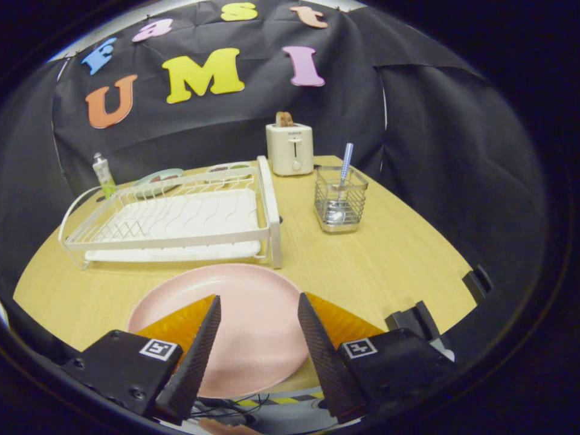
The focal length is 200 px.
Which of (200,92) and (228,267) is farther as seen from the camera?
(200,92)

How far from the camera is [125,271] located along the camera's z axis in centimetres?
23.2

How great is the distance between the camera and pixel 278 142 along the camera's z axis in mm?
495

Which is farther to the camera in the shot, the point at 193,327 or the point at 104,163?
the point at 104,163

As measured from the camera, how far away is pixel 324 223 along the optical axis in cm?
33.2

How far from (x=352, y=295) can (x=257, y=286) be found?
121mm

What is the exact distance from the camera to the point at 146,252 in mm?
242

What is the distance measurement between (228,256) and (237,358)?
15.8 cm

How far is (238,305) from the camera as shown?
0.656 ft

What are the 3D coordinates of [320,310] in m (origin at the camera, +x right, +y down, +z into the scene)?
(0.023, 0.070, 0.114)

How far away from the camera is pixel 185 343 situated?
0.066 m

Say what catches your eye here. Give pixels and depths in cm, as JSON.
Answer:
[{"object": "wooden table", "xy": [381, 266], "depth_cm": 26.0}]

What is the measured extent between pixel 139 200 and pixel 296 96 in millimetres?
774

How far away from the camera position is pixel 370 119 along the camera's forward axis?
2.613ft

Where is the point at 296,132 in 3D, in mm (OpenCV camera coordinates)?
(26, -260, 476)

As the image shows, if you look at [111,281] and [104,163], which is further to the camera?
[104,163]

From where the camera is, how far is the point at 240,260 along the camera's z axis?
0.879ft

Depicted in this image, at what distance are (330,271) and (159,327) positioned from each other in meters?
0.226
